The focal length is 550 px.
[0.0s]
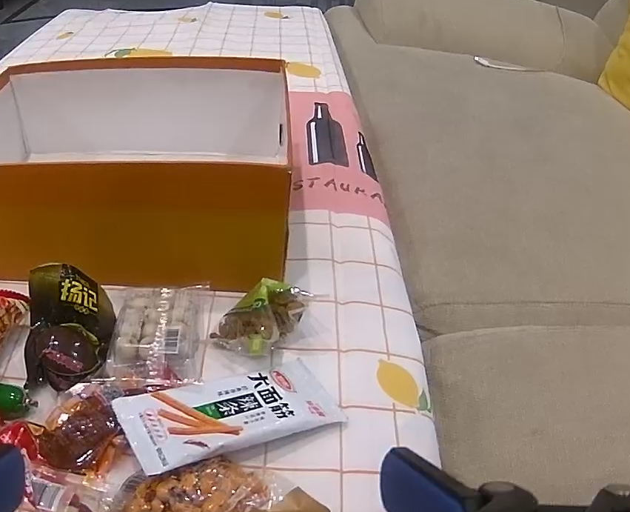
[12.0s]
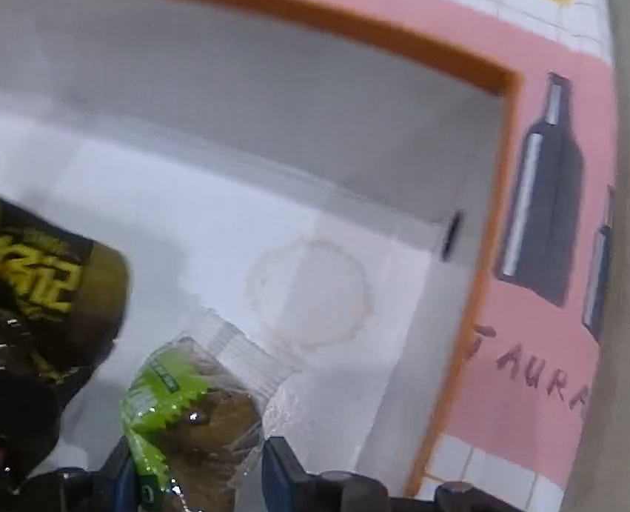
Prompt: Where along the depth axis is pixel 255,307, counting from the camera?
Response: 0.257 m

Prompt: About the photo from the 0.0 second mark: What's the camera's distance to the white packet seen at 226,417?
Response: 0.319 m

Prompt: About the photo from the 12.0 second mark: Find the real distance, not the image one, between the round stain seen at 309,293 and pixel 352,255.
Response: 0.029 m

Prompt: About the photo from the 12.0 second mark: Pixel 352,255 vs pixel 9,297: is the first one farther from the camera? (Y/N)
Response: Y

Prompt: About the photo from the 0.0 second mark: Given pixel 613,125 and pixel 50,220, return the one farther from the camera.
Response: pixel 613,125

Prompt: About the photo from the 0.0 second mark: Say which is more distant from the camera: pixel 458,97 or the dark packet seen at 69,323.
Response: pixel 458,97

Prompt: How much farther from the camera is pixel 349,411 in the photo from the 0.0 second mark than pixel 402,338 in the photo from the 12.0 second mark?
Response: 0.105 m

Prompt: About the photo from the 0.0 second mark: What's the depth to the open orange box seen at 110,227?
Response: 0.387 m

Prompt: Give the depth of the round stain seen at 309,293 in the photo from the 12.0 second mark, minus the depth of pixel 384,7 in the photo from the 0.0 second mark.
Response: -0.804 m

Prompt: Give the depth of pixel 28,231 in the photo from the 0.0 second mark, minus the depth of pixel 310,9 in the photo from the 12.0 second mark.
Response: 0.194 m

